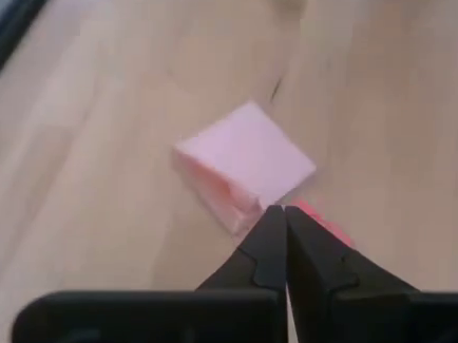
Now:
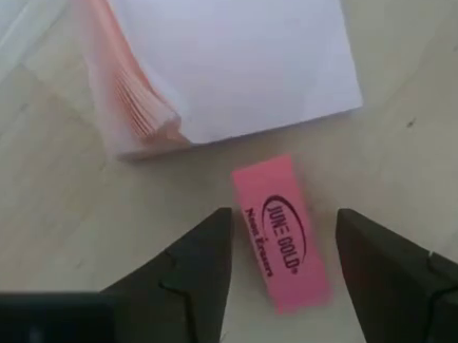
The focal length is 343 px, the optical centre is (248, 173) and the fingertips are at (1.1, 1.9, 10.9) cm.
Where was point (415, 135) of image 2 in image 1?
[344, 173]
